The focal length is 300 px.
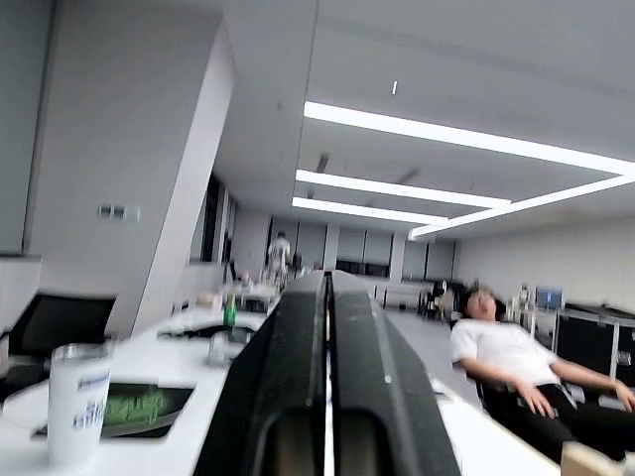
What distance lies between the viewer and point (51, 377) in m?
0.466

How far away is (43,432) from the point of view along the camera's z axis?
21.06 inches

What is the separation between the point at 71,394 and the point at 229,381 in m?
0.576

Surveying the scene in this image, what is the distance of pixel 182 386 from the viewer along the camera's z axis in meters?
0.794

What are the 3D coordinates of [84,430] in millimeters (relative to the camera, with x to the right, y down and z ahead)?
(-381, 273, 476)

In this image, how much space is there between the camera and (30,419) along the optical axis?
1.855 feet

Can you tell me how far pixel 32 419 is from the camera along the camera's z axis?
0.570 meters

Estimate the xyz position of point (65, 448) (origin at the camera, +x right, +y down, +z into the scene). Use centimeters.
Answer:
(-40.3, 29.5, 46.2)

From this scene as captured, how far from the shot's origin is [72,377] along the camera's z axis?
463 millimetres

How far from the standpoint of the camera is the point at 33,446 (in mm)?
494

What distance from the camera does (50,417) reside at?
463 millimetres

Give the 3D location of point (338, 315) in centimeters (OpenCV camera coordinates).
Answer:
(0.3, 1.3, 7.0)

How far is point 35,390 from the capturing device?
2.222 ft
